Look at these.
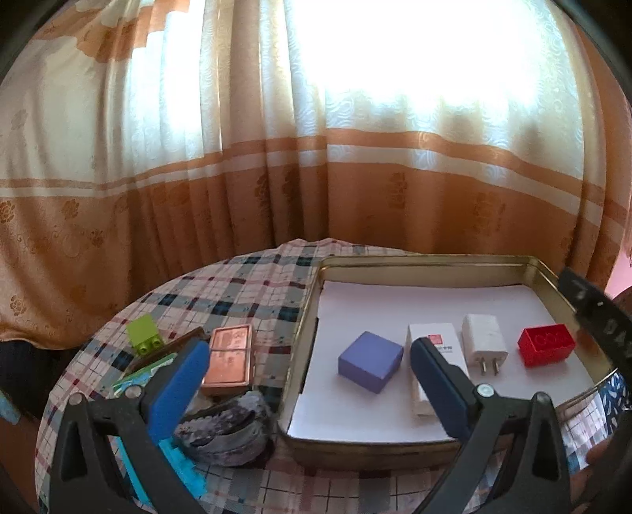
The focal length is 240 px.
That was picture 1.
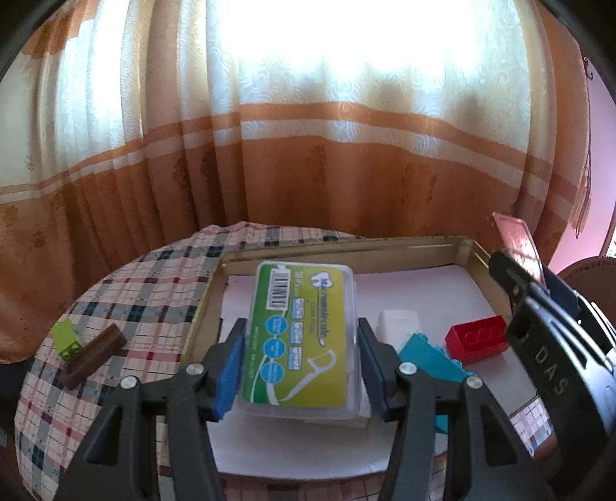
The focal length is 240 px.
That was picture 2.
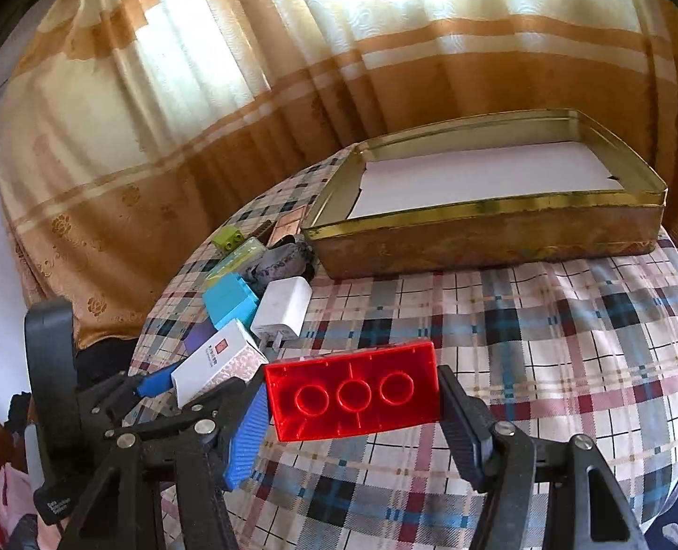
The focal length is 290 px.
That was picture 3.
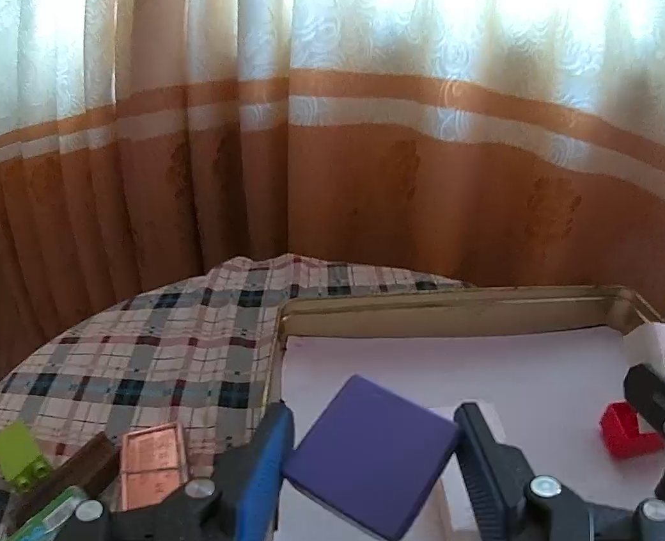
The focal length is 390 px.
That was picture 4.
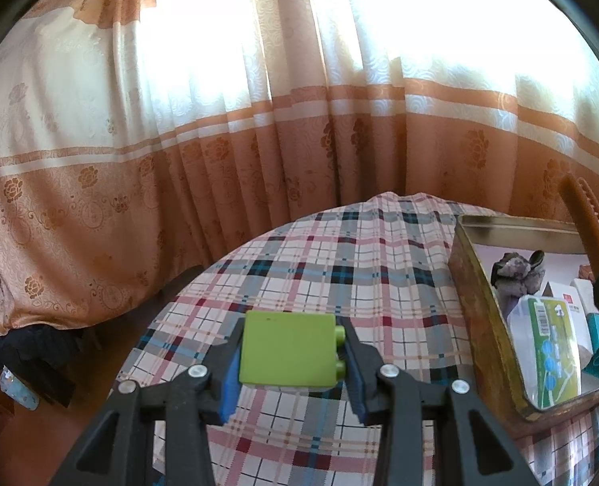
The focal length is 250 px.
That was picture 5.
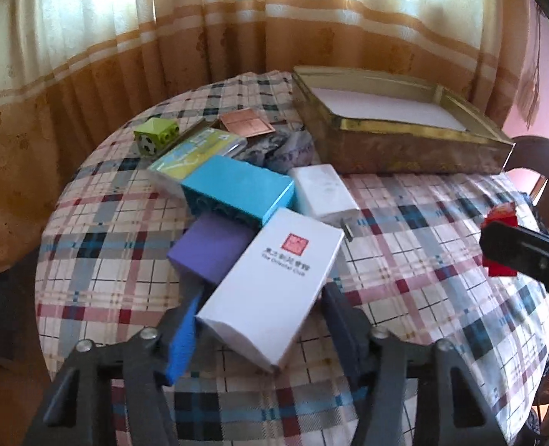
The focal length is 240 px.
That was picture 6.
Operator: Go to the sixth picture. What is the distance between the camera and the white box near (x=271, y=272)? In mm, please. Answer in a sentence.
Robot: Its depth is about 106 millimetres.
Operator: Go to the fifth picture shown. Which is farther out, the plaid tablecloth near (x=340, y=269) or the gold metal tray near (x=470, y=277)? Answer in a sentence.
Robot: I think the plaid tablecloth.
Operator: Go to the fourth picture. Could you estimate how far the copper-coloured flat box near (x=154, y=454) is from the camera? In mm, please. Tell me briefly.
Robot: Estimated at 189 millimetres.
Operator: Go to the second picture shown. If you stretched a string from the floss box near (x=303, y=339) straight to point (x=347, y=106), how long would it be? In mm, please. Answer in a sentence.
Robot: They're about 334 millimetres apart.
